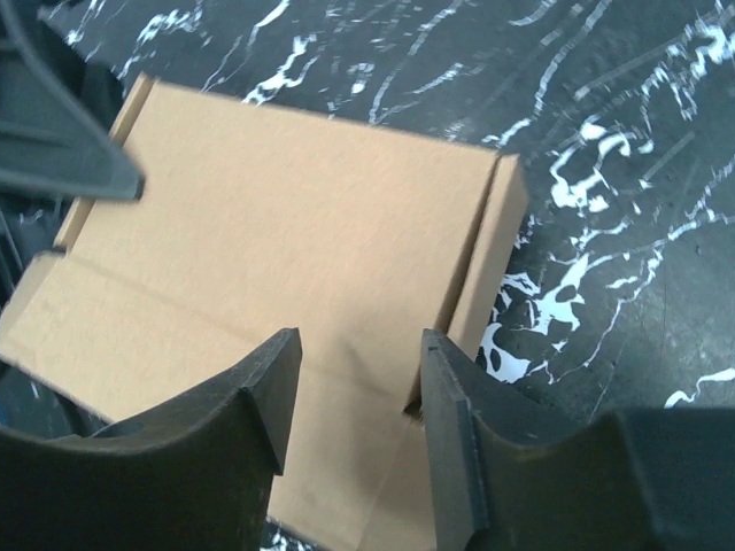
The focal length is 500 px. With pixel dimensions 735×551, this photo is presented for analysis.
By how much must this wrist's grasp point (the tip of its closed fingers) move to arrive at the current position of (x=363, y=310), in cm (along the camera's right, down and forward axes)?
(0.2, -0.7, 1.9)

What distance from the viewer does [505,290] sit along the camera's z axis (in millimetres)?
228

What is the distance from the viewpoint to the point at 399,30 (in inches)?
10.93

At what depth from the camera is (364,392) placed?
0.16 meters

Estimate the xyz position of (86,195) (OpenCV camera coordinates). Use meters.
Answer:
(-0.122, -0.035, 0.219)

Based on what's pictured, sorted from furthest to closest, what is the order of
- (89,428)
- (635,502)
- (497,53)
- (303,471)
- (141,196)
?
(89,428)
(497,53)
(141,196)
(303,471)
(635,502)

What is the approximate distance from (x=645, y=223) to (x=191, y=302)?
0.614 feet

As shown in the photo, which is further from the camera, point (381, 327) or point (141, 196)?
point (141, 196)

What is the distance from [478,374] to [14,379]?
44.0 cm

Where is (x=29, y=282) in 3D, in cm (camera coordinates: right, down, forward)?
(-15.1, 0.3, 22.6)

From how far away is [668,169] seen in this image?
20.3 cm

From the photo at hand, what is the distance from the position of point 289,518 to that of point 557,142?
0.19m

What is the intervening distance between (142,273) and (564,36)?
0.22 meters

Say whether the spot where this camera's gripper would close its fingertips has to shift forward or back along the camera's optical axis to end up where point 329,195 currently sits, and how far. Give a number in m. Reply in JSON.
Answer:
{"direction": "forward", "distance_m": 0.035}

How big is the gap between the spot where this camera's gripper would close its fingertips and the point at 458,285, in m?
0.04

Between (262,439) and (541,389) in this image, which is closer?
(262,439)

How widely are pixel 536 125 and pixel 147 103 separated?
181 mm

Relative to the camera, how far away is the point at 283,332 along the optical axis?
14.1 centimetres

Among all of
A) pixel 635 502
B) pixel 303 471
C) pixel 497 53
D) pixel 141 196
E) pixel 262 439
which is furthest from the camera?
pixel 497 53

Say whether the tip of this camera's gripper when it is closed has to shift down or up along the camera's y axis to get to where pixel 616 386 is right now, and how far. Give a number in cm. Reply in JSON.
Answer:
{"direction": "down", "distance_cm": 2.7}

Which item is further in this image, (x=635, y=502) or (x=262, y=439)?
(x=262, y=439)

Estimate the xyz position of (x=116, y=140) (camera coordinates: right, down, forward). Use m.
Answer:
(-0.114, -0.061, 0.229)

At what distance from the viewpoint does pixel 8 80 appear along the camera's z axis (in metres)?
0.23

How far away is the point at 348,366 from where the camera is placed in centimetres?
16.5

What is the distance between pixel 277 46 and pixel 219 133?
140 mm

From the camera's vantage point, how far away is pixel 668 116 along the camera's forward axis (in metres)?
0.21

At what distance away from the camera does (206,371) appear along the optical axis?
182 millimetres
